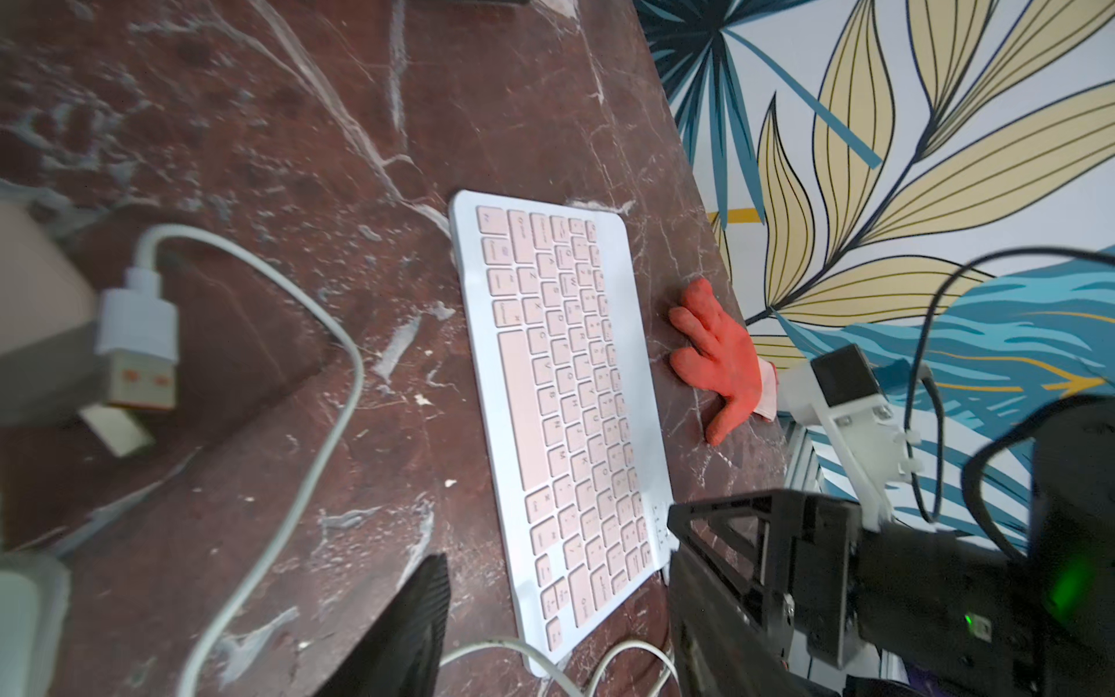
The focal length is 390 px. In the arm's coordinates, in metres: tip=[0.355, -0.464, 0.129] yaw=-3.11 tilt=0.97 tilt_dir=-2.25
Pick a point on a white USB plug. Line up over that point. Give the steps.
White USB plug: at (139, 326)
Where the gripper would land: (389, 510)
Gap right in the picture ≈ -0.084 m
Gap up in the picture ≈ 0.059 m
Picture right, in the arm's axes = (cos(yaw), sin(yaw)) = (cos(-3.11), sin(-3.11)) = (-1.000, -0.032)
Picture up, in the arm's axes = (-sin(yaw), cos(yaw)) = (0.032, -1.000)
Move = gap right × picture right + gap up × picture up = -0.084 × (-1.000, -0.032) + 0.059 × (0.032, -1.000) = (0.086, -0.056) m
Goal = tip + move = (0.355, -0.464) + (0.086, -0.056) = (0.441, -0.520) m
Length of the move = √(0.086² + (-0.056)²) = 0.103 m
Lined up before moving (within 0.02 m)? 0.103 ≥ 0.02, so no
